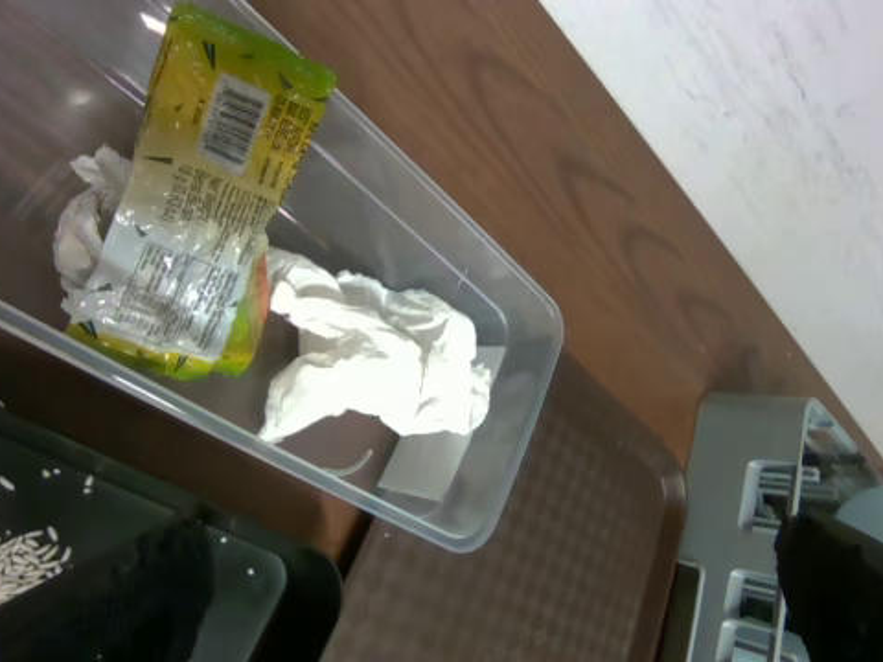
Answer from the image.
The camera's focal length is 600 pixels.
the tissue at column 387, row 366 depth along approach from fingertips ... 7.0 inches.
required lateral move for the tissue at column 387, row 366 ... Left.
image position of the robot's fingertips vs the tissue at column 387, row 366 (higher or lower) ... Lower.
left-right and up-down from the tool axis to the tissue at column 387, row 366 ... Left by 1.9 inches, then down by 2.7 inches.
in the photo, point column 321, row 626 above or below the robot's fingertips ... Below.
